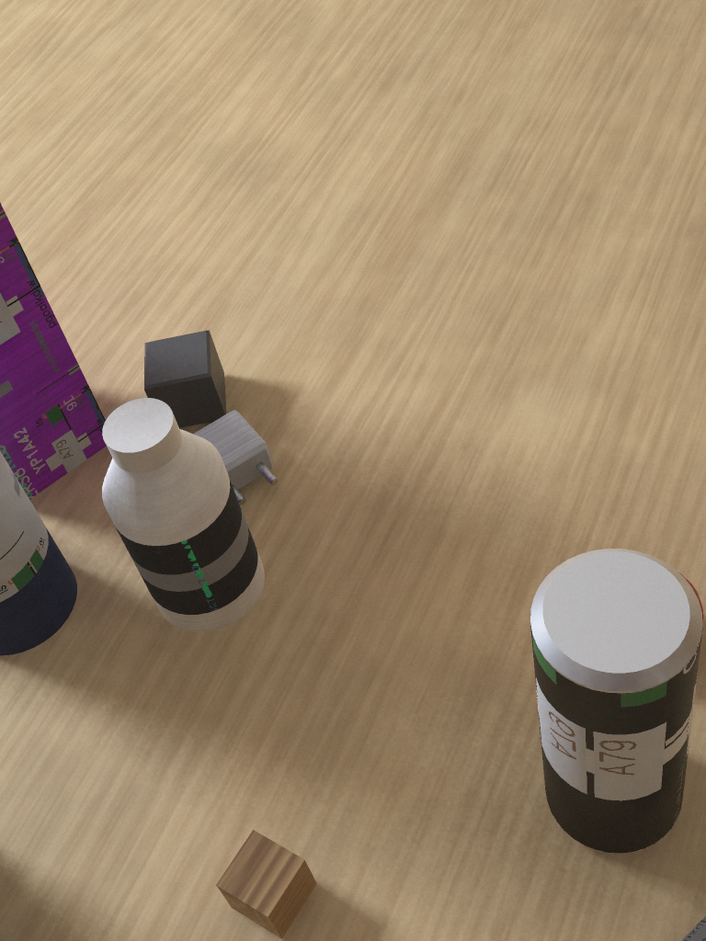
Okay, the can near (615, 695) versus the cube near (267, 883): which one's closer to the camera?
The can
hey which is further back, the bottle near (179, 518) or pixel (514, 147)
Pixel (514, 147)
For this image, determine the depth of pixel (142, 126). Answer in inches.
33.0 inches
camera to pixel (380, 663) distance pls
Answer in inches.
20.6 inches
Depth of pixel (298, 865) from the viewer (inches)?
17.5 inches
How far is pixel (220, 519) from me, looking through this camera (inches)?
19.8 inches
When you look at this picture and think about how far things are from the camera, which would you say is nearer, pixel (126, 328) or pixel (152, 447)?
Pixel (152, 447)
